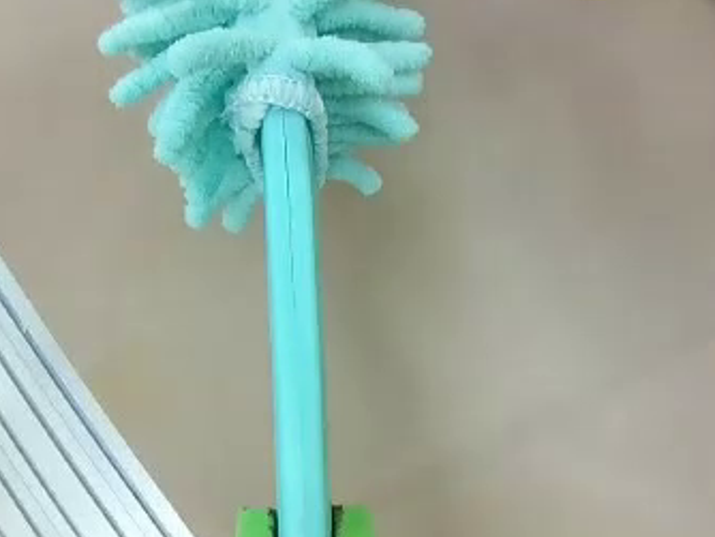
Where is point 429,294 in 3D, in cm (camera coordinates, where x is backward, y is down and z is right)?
(-39.4, 1.3, 3.6)

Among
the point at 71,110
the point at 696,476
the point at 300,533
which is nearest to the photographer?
the point at 300,533

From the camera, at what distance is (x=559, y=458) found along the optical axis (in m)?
0.370

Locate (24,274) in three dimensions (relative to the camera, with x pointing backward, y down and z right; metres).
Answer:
(-0.448, 0.002, -0.202)

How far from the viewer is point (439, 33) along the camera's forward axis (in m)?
0.408

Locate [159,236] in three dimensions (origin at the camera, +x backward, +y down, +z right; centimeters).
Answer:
(-43.0, -1.9, -11.1)

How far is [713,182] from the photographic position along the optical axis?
368 mm

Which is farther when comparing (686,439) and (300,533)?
(686,439)

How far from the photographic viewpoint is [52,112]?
45.7cm

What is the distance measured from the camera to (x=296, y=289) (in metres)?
0.138

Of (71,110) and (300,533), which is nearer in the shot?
(300,533)

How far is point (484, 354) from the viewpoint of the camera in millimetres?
384

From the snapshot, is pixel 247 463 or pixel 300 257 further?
pixel 247 463

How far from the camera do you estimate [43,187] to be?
451 mm

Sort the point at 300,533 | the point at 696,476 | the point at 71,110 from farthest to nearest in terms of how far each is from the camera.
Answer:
the point at 71,110 → the point at 696,476 → the point at 300,533

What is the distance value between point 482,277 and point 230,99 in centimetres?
25.7

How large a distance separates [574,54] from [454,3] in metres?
0.070

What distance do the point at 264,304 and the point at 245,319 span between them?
13mm

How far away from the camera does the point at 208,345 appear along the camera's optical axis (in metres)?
0.416

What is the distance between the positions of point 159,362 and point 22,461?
26.5 centimetres

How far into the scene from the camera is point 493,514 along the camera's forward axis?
37.3 centimetres

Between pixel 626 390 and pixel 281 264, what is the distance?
0.277 m

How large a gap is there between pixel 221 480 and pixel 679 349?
0.813ft
